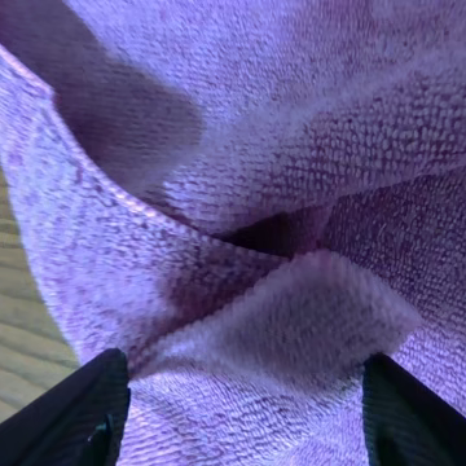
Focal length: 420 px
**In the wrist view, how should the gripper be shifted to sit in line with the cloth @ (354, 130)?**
2.1cm right; 5.5cm up

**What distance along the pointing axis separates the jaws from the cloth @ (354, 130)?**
1.0cm

